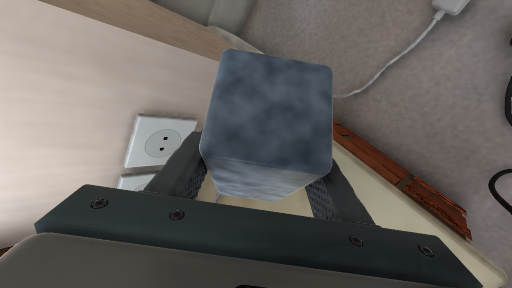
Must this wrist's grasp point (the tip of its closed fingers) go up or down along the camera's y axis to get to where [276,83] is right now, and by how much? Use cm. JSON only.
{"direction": "up", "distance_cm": 2.5}

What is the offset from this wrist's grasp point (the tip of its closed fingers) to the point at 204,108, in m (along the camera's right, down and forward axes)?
(-0.080, -0.044, 0.122)

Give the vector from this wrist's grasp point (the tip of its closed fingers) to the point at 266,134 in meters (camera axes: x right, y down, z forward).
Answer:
(0.002, 0.004, -0.095)

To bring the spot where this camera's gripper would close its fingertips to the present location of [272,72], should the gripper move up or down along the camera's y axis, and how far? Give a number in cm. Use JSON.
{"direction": "up", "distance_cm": 3.2}

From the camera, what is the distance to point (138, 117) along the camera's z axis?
0.265m

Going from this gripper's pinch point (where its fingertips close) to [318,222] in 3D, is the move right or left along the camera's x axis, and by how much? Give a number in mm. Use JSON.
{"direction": "right", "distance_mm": 18}

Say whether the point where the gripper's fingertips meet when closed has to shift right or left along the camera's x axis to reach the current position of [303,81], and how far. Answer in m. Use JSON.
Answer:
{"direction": "right", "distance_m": 0.024}

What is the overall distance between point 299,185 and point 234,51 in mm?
92

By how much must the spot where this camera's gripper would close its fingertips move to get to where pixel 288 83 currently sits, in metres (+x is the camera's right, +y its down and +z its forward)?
(0.015, -0.026, -0.083)

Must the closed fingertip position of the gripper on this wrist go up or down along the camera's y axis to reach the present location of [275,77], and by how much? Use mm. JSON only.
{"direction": "up", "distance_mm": 29}

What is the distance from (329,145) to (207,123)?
0.210 feet

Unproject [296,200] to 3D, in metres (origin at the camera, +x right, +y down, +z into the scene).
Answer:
(0.054, 0.076, 0.297)

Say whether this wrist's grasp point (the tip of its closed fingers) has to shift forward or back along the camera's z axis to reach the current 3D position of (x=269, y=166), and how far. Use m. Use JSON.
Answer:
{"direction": "back", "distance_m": 0.096}

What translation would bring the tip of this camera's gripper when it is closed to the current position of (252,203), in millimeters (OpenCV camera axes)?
(-9, 103, 142)

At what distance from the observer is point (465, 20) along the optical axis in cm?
34.6

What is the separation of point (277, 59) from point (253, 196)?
0.137 metres

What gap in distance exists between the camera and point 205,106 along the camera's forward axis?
329 millimetres

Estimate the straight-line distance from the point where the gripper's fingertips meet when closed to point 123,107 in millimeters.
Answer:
166

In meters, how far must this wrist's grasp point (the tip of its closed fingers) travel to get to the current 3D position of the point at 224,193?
0.073

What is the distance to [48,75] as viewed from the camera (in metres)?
0.196
